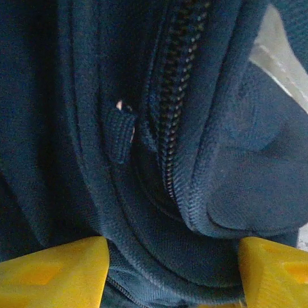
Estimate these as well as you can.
Please report the distance between the fingertips and the zipper teeth at <176, 96>. Report lengths in centimeters.
5.5
